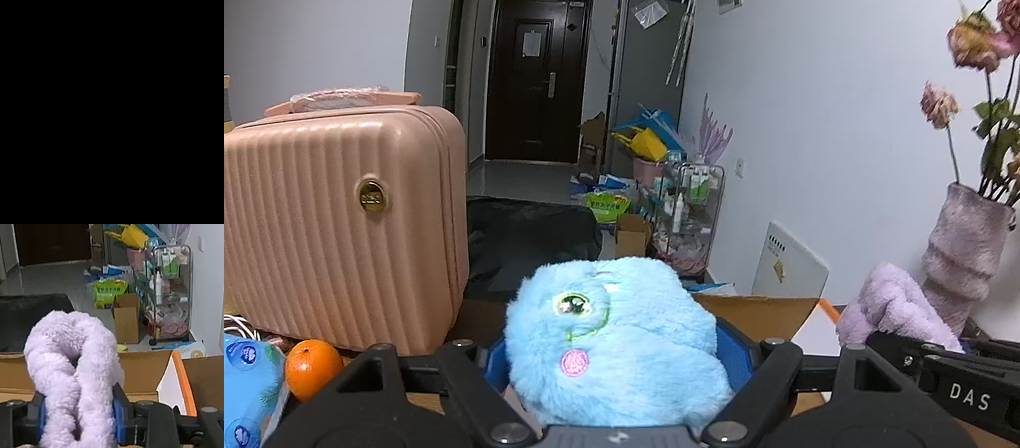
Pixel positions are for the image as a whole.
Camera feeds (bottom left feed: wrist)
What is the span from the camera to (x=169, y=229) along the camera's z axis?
2306 millimetres

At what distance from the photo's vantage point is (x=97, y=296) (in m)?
2.50

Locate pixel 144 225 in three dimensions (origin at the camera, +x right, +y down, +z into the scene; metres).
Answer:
(0.273, -0.887, 2.268)

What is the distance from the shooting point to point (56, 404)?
110mm

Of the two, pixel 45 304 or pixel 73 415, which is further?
pixel 45 304

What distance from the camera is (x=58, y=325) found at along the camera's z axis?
14.3 centimetres

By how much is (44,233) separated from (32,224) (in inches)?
9.86

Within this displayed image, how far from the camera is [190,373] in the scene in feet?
1.44

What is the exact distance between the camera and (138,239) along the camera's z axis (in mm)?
2361

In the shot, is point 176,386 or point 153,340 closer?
point 176,386

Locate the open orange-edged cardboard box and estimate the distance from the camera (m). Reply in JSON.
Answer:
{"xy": [176, 383], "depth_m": 0.326}

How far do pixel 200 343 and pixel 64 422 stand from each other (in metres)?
1.65

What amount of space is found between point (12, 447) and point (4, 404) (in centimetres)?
3.0

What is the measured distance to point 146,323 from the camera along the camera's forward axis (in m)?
2.21

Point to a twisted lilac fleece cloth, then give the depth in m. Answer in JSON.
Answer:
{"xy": [74, 371], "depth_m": 0.127}

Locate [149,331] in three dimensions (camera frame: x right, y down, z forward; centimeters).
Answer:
(27.8, -2.7, 214.8)

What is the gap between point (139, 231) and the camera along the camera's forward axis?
2378mm

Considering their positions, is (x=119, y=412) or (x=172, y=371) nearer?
(x=119, y=412)

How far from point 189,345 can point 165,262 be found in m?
0.51
